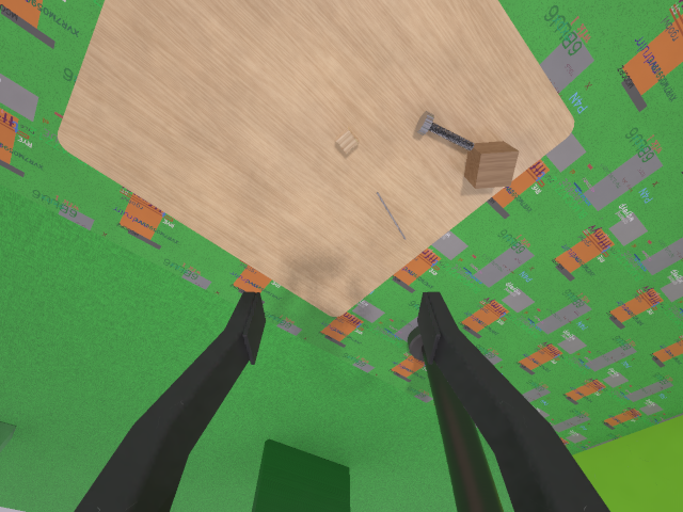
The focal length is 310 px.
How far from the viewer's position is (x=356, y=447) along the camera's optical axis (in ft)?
6.92

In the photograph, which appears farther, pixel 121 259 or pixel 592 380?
pixel 121 259

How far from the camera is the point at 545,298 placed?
1.689ft

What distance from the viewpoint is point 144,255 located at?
0.47 m

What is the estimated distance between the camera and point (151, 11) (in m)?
0.30

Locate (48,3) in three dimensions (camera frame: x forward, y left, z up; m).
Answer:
(0.299, 0.281, 0.242)

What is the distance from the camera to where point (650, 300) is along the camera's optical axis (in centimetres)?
51.7

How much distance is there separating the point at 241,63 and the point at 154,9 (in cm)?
8.8

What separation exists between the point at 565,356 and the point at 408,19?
2.085 feet

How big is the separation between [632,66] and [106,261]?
5.039ft

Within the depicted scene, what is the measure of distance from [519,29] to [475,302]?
1.220 feet

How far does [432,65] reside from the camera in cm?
32.6

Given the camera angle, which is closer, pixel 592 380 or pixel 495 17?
pixel 495 17

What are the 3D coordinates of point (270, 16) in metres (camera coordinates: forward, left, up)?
(0.303, 0.069, 0.233)

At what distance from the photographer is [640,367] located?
0.62 meters

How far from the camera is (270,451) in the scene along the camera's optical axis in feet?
6.54

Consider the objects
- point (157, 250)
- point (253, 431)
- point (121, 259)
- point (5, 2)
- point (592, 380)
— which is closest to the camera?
point (5, 2)
